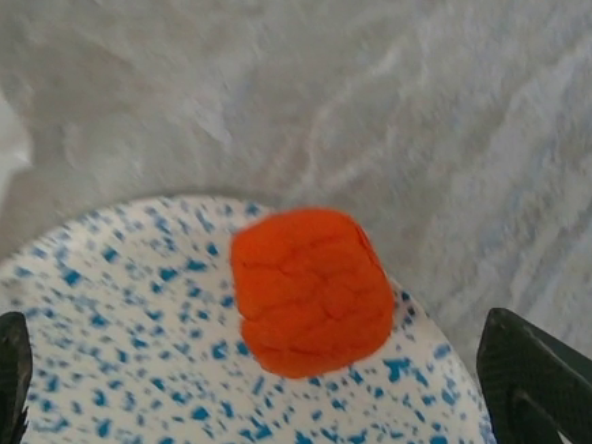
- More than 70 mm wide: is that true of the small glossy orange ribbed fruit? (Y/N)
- N
